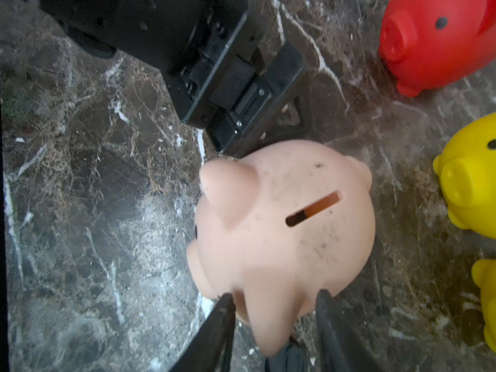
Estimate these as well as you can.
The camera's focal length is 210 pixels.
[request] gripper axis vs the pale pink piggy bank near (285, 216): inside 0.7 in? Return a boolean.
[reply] false
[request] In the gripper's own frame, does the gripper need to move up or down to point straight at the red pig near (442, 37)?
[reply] up
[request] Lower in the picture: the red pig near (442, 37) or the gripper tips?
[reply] the gripper tips
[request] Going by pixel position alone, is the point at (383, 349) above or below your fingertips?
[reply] below
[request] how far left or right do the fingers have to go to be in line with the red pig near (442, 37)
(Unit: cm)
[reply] 13.3 cm to the right
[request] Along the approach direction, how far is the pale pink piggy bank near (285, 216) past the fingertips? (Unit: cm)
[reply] approx. 2.3 cm
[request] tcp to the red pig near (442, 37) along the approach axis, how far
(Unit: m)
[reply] approx. 0.137 m
